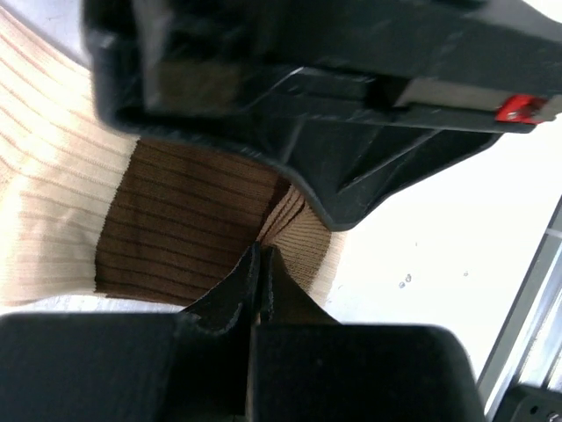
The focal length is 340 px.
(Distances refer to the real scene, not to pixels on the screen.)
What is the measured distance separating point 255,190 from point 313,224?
3.1 cm

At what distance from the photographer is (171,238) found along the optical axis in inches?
5.59

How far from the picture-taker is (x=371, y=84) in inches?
2.59

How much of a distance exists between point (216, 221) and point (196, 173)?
0.02 metres

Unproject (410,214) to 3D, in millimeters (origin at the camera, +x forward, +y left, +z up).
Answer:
(179, -68, 0)

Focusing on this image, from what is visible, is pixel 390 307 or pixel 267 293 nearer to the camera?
pixel 267 293

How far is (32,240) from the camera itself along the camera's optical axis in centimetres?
11.6

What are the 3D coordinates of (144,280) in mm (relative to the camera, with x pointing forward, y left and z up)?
(142, 56, -28)

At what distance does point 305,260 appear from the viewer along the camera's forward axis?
0.16m

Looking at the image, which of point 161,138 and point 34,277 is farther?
point 34,277

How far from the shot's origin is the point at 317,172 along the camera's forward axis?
10.9 cm

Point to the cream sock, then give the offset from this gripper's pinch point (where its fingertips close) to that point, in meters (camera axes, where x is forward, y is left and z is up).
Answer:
(53, 201), offset (-0.029, 0.074, 0.022)

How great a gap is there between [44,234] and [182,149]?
5.7 cm

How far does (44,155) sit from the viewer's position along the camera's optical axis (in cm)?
11.9

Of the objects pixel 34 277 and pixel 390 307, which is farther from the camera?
pixel 390 307

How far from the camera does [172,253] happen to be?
144 mm

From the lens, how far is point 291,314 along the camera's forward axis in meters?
0.08

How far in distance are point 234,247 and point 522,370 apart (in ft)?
0.70
